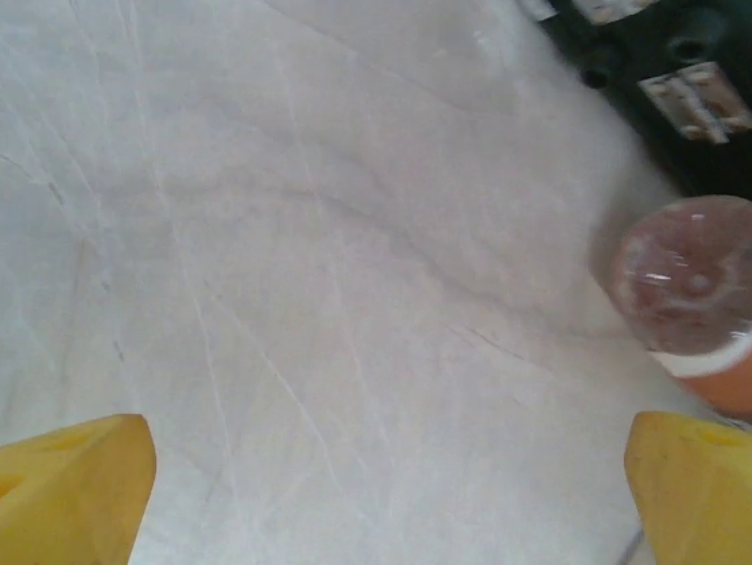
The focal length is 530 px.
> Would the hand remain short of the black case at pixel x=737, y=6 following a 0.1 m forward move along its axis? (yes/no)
no
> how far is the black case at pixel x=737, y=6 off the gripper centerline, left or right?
right by 3.5 in
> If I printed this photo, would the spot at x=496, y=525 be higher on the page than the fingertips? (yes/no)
no
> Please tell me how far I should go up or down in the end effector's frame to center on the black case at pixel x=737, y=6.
up by 2.7 in
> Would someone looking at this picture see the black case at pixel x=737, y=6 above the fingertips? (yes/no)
yes
